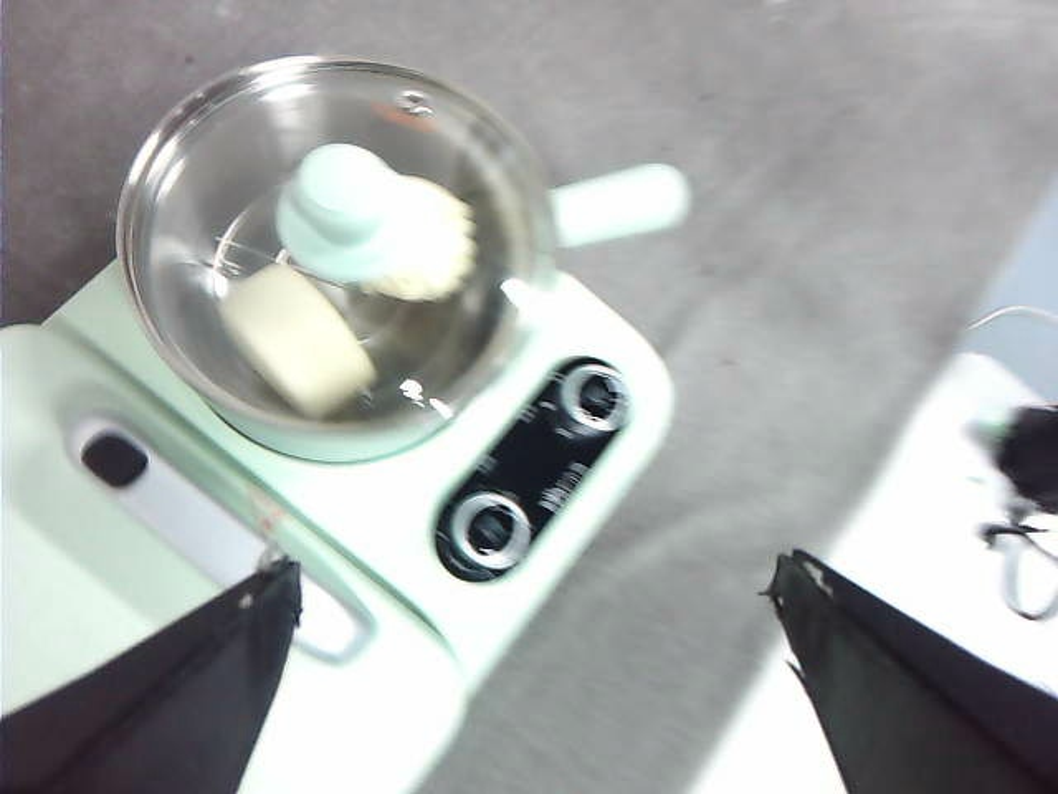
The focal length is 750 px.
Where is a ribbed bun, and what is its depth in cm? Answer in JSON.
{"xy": [433, 247], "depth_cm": 31.8}
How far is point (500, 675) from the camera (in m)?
0.403
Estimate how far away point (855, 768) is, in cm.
9.9
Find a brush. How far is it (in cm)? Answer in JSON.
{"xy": [333, 248], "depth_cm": 26.1}
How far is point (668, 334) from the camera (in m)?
0.474
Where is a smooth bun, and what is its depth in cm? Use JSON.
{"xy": [300, 339], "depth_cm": 29.0}
